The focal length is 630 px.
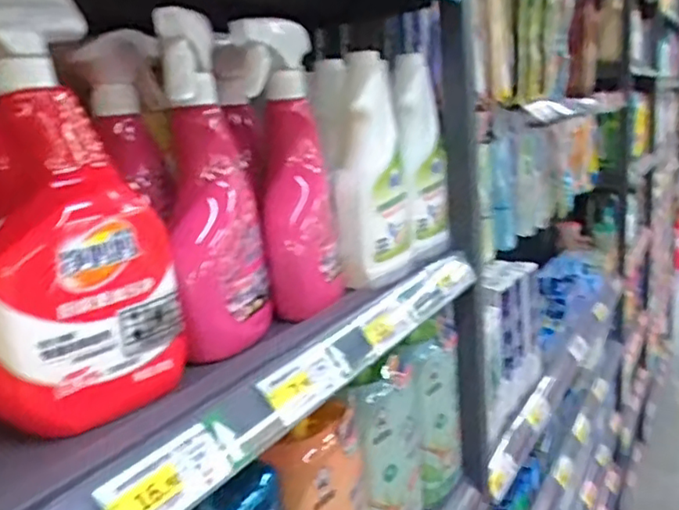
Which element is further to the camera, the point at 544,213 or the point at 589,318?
the point at 589,318

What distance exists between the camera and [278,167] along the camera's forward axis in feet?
1.758

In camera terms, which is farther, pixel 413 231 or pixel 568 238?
pixel 568 238

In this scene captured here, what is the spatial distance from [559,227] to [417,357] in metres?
1.543

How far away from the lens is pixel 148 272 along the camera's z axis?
0.389m

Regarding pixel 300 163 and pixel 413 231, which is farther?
pixel 413 231

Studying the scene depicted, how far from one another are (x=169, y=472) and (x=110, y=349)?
7.9 cm

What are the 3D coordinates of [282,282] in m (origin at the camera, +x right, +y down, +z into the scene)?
(-0.048, 0.023, 0.525)

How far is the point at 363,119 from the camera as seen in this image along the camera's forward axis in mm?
586

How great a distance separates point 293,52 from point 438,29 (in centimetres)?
29.6

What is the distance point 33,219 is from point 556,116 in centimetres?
107.1

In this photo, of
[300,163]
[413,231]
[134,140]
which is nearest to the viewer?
[134,140]

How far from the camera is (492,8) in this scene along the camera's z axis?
937 millimetres

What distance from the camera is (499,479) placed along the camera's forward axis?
0.896 m

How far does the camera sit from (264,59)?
496mm

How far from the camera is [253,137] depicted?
54.8cm

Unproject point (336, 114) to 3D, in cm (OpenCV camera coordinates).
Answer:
(-0.3, -13.1, 58.5)

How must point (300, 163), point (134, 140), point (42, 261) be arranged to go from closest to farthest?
point (42, 261)
point (134, 140)
point (300, 163)

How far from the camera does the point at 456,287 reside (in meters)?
0.695

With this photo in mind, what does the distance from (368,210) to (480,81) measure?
1.654ft

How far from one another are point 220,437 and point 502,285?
733 mm

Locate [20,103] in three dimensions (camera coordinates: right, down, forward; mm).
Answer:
(-179, -85, 352)

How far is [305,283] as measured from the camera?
523mm
